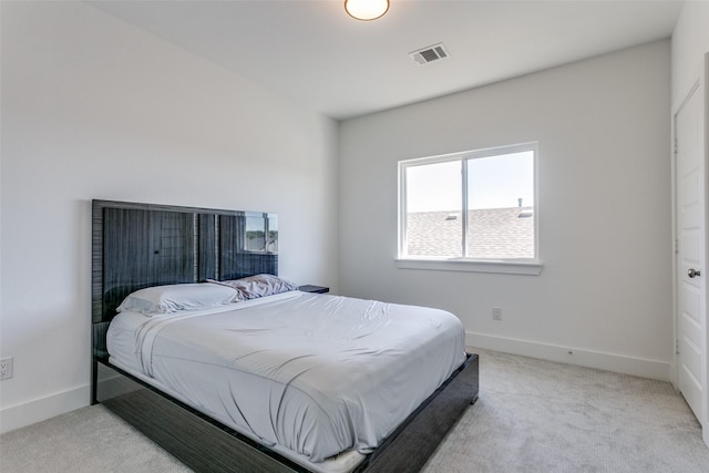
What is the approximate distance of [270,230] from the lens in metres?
3.48

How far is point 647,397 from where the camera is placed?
2.36 m

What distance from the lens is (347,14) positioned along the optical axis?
2.35m

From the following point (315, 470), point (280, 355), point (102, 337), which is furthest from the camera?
point (102, 337)

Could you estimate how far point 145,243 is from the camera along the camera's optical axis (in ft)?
8.18

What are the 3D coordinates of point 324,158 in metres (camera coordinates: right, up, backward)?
(-0.38, 0.96, -4.27)

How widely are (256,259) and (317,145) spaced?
165 cm

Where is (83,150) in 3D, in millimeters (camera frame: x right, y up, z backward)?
(-1782, 569, -2271)

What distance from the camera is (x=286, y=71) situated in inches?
125

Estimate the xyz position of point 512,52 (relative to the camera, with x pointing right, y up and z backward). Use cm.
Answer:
(129, 151, -283)

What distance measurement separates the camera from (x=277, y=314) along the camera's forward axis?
230 centimetres

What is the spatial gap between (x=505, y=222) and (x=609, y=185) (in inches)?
34.2

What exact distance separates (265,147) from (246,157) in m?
0.27

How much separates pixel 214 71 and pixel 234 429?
2.86 m

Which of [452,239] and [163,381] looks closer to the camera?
[163,381]

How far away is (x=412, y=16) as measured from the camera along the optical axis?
7.78 feet

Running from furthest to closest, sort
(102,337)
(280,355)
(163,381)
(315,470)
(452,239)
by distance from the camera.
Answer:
(452,239) → (102,337) → (163,381) → (280,355) → (315,470)

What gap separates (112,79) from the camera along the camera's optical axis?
2.41 m

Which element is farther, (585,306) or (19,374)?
(585,306)

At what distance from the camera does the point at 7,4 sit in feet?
6.48

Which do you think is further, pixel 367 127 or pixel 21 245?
pixel 367 127

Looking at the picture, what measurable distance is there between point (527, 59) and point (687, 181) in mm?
1507

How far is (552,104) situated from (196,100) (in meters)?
3.11
